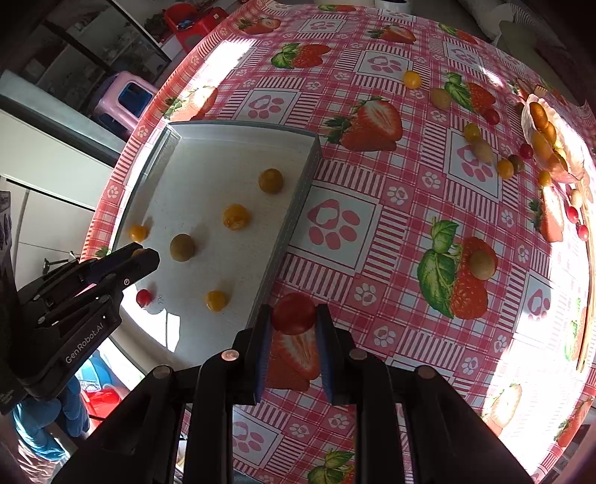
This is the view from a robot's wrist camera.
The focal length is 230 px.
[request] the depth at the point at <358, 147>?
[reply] ~20.3 centimetres.
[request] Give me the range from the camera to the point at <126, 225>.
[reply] ~23.3 centimetres.
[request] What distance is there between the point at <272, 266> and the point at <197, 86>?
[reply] ~31.5 centimetres.
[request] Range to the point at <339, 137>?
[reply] ~21.0 centimetres.
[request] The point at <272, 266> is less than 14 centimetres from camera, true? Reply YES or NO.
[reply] NO.
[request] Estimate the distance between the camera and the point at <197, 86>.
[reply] ~26.7 centimetres.
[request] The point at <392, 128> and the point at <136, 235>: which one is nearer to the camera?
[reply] The point at <392, 128>.
